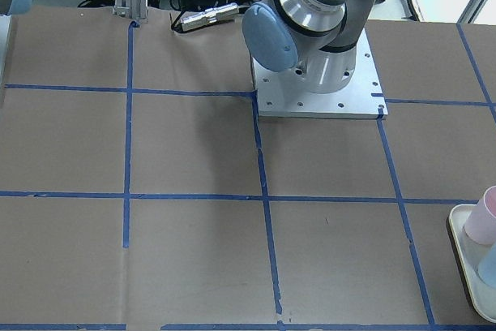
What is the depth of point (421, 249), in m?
0.943
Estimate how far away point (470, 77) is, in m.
1.155
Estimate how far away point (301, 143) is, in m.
1.044
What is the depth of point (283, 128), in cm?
106.1
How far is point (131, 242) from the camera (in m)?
0.927
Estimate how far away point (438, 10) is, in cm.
243.5
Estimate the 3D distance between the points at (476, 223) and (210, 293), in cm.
45.2
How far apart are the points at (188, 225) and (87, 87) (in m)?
0.362
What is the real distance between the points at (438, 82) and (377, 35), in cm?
16.5
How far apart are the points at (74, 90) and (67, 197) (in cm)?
25.1
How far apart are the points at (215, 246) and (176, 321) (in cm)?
15.1
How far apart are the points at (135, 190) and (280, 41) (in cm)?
33.6
